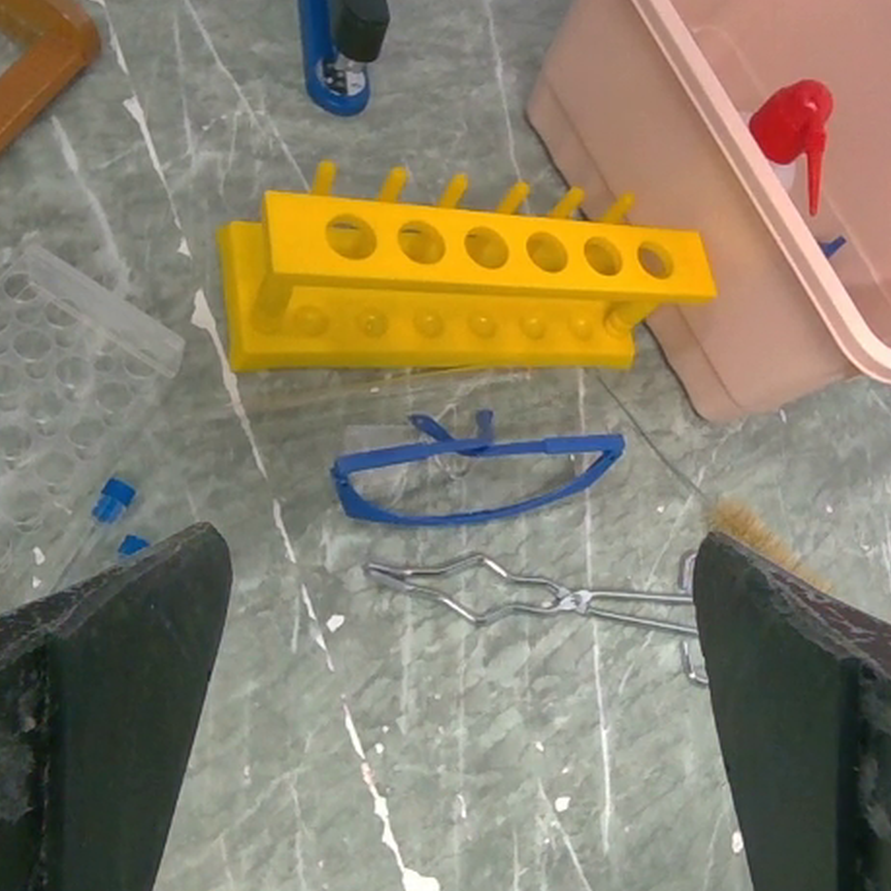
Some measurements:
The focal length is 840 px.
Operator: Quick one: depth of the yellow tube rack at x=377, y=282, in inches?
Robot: 14.0 inches.
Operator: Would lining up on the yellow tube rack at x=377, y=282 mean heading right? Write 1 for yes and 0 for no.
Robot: 0
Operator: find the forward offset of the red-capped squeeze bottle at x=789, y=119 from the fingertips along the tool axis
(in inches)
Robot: 12.8 inches.
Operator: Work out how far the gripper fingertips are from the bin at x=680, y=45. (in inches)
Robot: 13.5 inches.
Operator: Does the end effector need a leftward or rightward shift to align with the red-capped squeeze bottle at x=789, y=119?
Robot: Right.
